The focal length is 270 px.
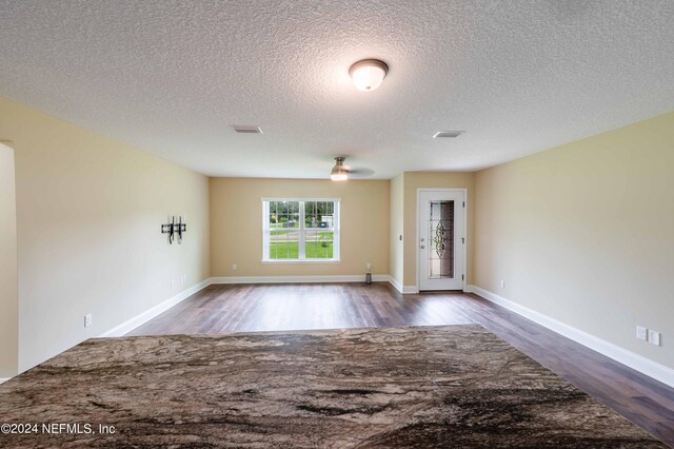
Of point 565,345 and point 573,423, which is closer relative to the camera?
point 573,423

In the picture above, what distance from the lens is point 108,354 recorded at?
0.97 m

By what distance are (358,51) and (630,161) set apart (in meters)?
3.14

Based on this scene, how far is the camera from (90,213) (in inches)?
121

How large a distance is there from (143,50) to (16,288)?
7.55ft

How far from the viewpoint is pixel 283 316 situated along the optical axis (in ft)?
13.7

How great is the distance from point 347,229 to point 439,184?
2.25 metres

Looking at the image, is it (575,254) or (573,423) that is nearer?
(573,423)

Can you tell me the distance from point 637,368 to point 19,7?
5.30 m

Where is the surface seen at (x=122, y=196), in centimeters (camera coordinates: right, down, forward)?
(-277, -36, 356)

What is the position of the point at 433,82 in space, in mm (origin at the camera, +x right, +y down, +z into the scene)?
(701, -1030, 1998)

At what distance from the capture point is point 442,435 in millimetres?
592

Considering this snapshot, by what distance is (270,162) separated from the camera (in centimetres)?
460

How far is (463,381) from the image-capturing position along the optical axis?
815 mm

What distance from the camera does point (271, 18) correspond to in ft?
4.59

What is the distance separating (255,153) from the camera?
399 cm

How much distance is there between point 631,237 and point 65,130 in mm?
5853

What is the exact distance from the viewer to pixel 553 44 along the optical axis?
1.58 metres

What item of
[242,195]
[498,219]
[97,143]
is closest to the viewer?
[97,143]

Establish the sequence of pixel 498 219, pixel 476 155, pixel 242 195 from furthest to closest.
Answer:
pixel 242 195 → pixel 498 219 → pixel 476 155

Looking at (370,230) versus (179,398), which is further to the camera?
(370,230)

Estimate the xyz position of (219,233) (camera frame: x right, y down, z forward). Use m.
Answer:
(-2.68, 0.20, 6.27)

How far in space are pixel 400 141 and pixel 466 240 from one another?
10.2ft
